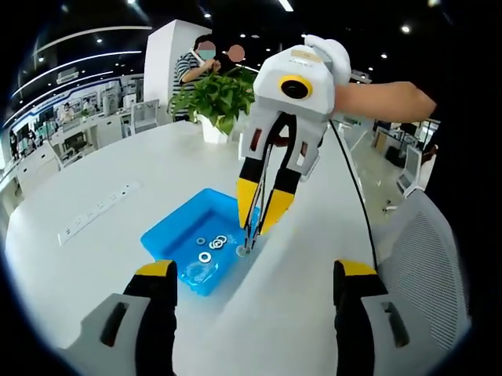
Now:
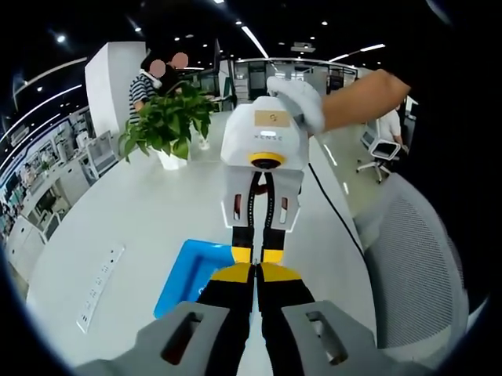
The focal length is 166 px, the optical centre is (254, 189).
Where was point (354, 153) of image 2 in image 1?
[385, 194]
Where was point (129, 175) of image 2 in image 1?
[168, 137]
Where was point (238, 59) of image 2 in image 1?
hidden
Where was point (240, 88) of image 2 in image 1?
hidden
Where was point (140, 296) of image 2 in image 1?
[135, 228]
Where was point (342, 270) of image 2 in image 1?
hidden
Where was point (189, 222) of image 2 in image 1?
[212, 184]
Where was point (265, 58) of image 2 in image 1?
hidden
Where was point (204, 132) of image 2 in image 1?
hidden
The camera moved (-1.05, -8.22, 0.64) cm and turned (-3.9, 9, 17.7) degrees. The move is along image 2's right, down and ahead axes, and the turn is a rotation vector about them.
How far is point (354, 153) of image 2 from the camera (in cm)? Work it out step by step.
Same point in image 1: (385, 194)
Lens distortion: too large to triangulate
Depth by eye ≈ 237.6 cm
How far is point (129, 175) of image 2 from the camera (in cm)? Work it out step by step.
Same point in image 1: (168, 137)
Lens distortion: too large to triangulate
Depth by eye ≈ 63.0 cm
